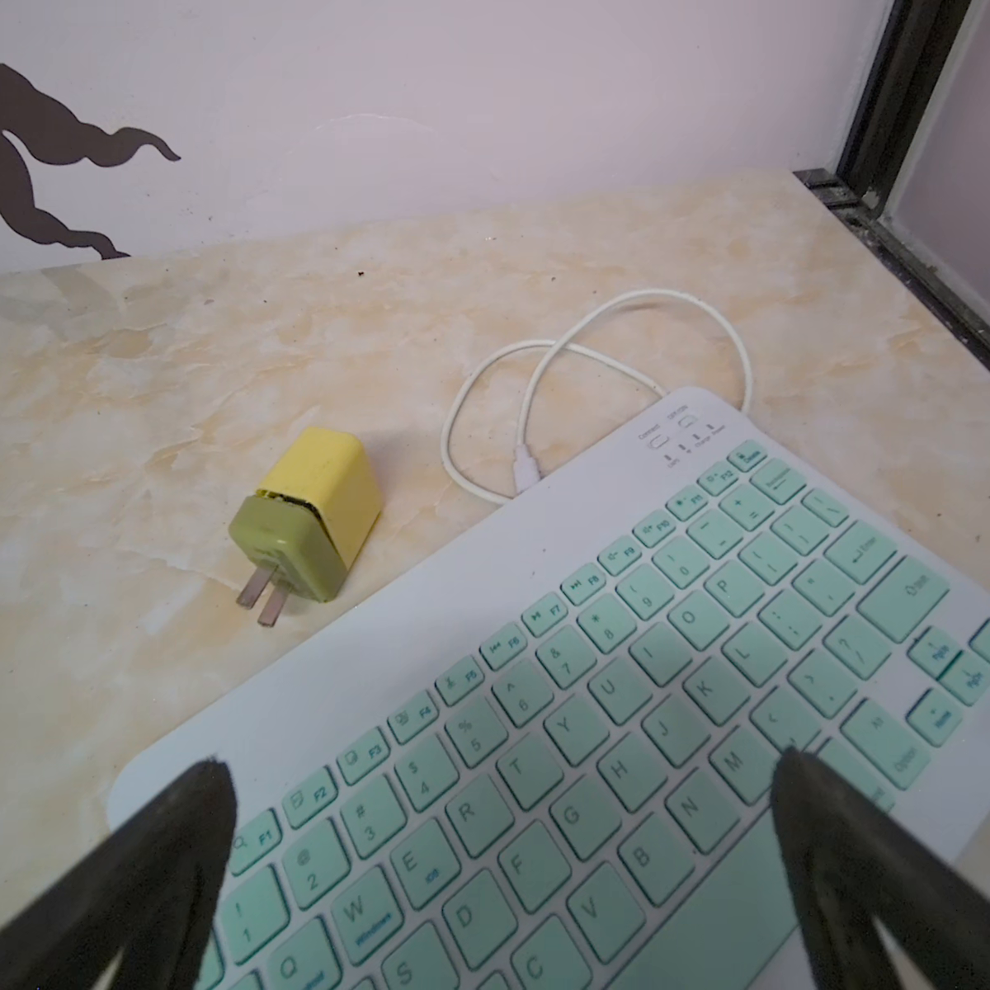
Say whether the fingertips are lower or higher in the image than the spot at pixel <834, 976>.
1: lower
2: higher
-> 2
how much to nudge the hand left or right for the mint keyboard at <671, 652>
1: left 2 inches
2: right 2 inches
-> 2
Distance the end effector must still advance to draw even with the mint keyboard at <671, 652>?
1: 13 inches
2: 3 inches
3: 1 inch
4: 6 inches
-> 2
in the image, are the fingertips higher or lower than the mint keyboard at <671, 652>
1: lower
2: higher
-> 1
